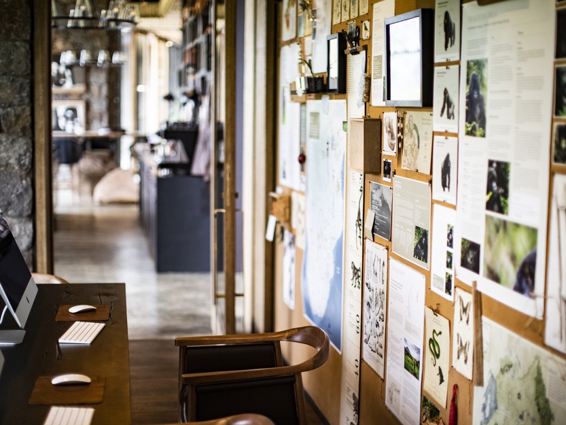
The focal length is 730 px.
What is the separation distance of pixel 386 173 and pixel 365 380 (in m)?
0.92

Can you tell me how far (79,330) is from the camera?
2.77 meters

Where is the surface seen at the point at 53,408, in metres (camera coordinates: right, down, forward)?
(-0.64, 0.54, 2.03)

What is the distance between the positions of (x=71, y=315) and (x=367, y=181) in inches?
52.9

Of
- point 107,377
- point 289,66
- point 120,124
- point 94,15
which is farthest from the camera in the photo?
point 120,124

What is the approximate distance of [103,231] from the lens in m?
9.65

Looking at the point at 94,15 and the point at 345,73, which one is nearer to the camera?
the point at 345,73

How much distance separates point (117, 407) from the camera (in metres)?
2.06

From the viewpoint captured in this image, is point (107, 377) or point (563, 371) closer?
point (563, 371)

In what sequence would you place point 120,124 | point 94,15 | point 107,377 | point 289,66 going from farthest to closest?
point 120,124 > point 94,15 > point 289,66 > point 107,377

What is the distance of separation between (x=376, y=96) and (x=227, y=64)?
1786 millimetres

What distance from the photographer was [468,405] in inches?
87.8

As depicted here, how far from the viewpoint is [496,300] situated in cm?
205

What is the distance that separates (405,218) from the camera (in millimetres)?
2685

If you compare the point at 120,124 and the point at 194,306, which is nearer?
the point at 194,306

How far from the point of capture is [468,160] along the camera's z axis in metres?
2.17

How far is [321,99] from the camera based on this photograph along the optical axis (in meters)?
3.61

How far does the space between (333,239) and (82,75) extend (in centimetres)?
1176

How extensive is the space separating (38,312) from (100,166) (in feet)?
35.9

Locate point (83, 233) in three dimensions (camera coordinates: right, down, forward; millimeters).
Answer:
(-2592, 273, 9459)

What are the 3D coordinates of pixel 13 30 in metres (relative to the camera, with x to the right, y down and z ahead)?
(-1.61, -1.08, 4.34)

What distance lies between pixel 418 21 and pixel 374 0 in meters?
0.57

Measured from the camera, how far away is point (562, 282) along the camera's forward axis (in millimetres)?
1741
